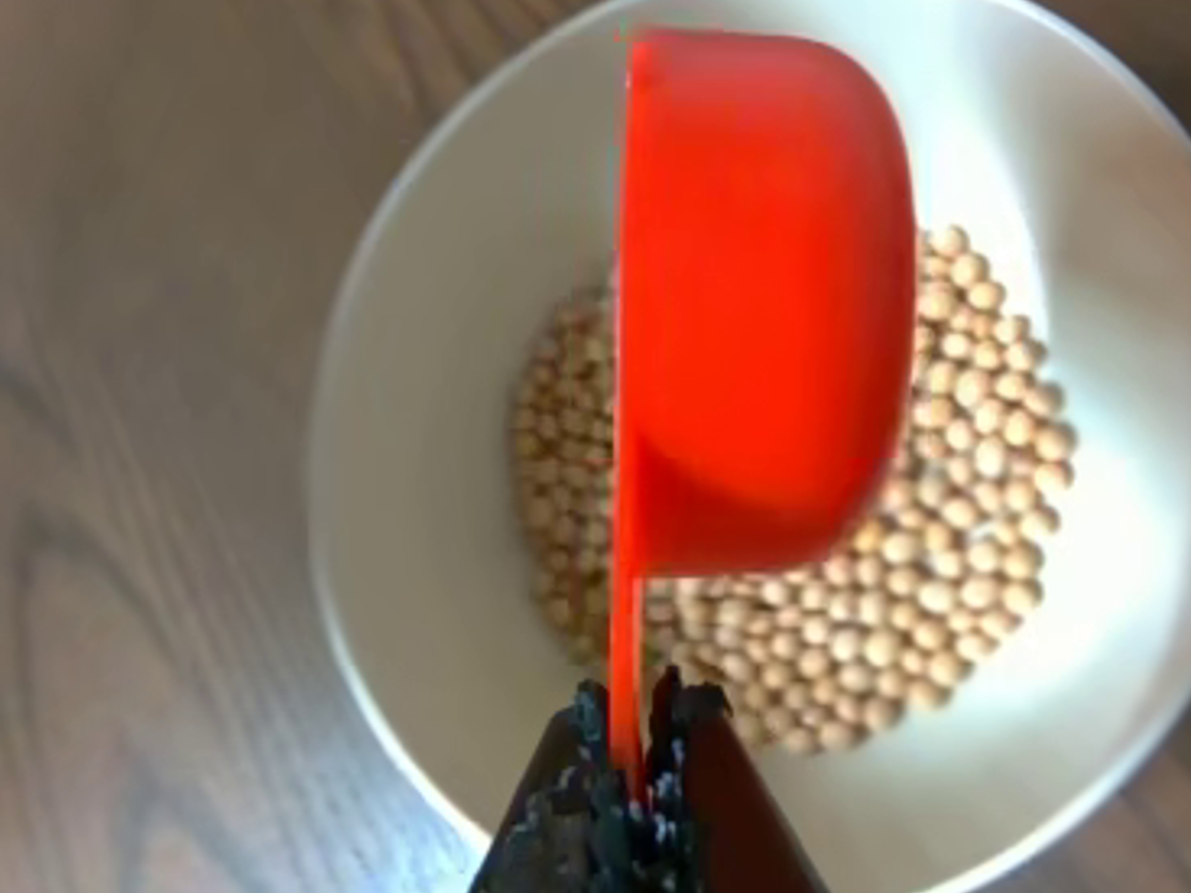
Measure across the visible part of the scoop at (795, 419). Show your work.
Actual size ~ 2.8 cm
Opposite edges: (616, 410), (897, 425)
Size in the image = sqrt((897 - 616)**2 + (425 - 410)**2) = 281 px
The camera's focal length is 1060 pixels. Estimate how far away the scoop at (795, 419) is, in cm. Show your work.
Depth = focal length * actual size / size in the image = 1060 * 2.8 / 281 = 10.6 cm
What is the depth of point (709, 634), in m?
0.229
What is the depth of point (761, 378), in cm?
9.8
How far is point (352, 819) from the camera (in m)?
0.312
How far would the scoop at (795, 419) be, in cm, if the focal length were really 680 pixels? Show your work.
Depth = focal length * actual size / size in the image = 680 * 2.8 / 281 = 6.8 cm
